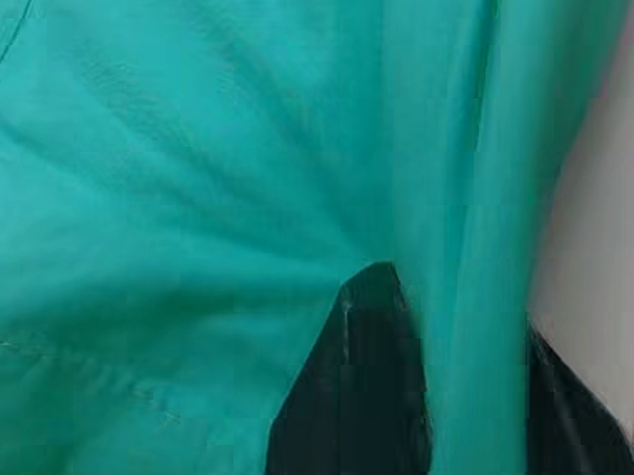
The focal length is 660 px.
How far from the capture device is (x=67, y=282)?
94 millimetres

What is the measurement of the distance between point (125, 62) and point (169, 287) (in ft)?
0.13

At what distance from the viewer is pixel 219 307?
0.314 ft

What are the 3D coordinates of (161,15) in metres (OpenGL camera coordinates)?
(-0.026, 0.037, -0.111)

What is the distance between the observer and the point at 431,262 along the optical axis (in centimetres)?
7.9

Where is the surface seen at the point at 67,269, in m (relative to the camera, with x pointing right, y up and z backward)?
(-0.035, -0.004, -0.094)

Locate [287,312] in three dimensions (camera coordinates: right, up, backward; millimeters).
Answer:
(-4, -11, -95)

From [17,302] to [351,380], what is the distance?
5.2 centimetres

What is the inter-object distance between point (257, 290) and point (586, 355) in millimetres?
49

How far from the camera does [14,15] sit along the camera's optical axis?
12.1cm

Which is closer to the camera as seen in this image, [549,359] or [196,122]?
[549,359]

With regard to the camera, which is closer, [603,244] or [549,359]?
[549,359]

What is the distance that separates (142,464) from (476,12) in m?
0.07

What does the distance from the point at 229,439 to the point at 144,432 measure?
0.47 inches

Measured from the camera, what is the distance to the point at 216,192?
0.10 m

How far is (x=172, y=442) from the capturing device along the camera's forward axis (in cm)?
9.0

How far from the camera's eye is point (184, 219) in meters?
0.10

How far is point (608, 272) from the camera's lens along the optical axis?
0.313ft

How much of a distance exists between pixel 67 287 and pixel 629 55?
0.09 meters

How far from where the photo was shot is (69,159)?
10.6 cm
